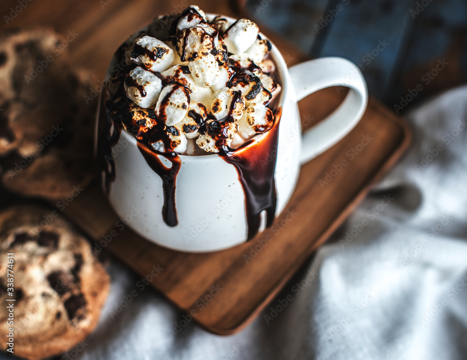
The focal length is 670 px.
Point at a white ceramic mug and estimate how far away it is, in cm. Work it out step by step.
Pixel: (220, 177)
Edges: (132, 228), (364, 82)
Size in pixels = sqrt((364 - 132)^2 + (228 - 82)^2) = 274 px
Real size ≈ 12.7 cm
Depth = focal length * real size / size in pixels = 670 * 12.7 / 274 = 31.1 cm
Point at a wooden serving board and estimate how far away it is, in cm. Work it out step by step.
Pixel: (271, 246)
Edges: (152, 281), (406, 146)
Size in pixels = sqrt((406 - 152)^2 + (281 - 146)^2) = 288 px
Real size ≈ 15.8 cm
Depth = focal length * real size / size in pixels = 670 * 15.8 / 288 = 36.8 cm
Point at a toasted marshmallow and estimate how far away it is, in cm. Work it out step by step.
Pixel: (152, 54)
Edges: (133, 46), (172, 61)
Size in pixels = sqrt((172 - 133)^2 + (61 - 46)^2) = 42 px
Real size ≈ 1.7 cm
Depth = focal length * real size / size in pixels = 670 * 1.7 / 42 = 27.1 cm
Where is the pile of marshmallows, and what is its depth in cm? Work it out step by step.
Pixel: (202, 79)
Edges: (125, 54), (270, 99)
Size in pixels = sqrt((270 - 125)^2 + (99 - 54)^2) = 152 px
Real size ≈ 6.3 cm
Depth = focal length * real size / size in pixels = 670 * 6.3 / 152 = 27.8 cm
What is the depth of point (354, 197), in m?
0.385
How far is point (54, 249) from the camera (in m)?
0.366
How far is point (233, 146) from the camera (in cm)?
28.5
